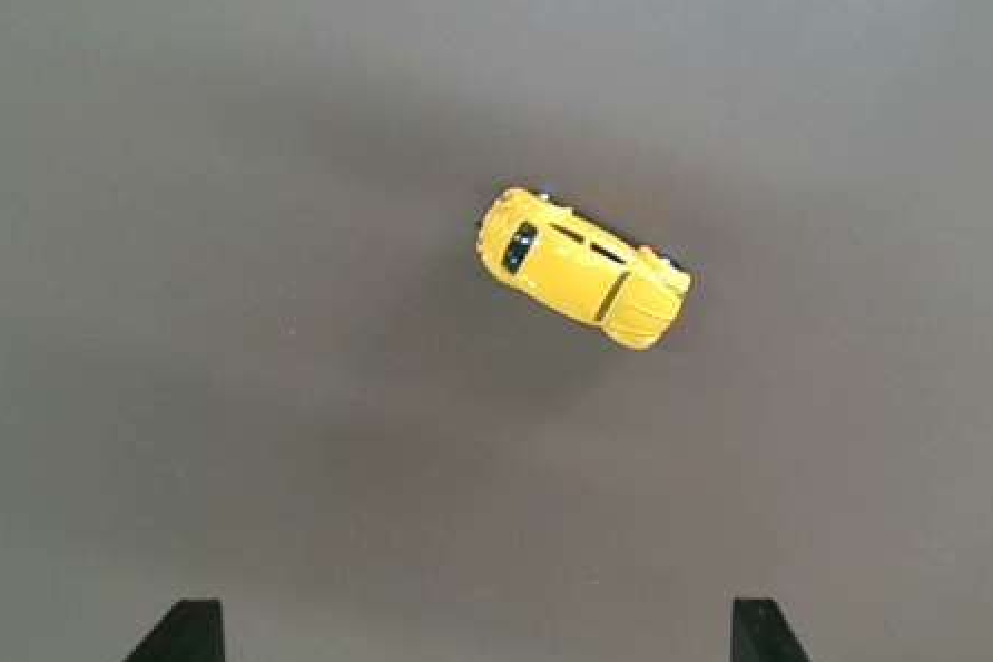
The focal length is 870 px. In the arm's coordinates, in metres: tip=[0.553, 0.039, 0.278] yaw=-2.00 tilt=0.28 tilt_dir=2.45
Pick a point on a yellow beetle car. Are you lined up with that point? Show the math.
Yellow beetle car: at (582, 266)
Going straight down, the gripper lands at: (549, 234)
Gap right in the picture: about 0.016 m
Gap up in the picture: about -0.015 m
Picture right, in the arm's axes = (cos(yaw), sin(yaw)) = (cos(-2.00), sin(-2.00)) = (-0.416, -0.909)
Picture up, in the arm's axes = (-sin(yaw), cos(yaw)) = (0.909, -0.416)
Move = gap right * picture right + gap up * picture up = 0.016 * (-0.416, -0.909) + (-0.015) * (0.909, -0.416) = (-0.020, -0.008) m
Goal = tip + move = (0.553, 0.039) + (-0.020, -0.008) = (0.533, 0.031) m
Length of the move = sqrt((-0.020)^2 + (-0.008)^2) = 0.022 m
Lined up (within 0.02 m)? 0.022 >= 0.02, so no
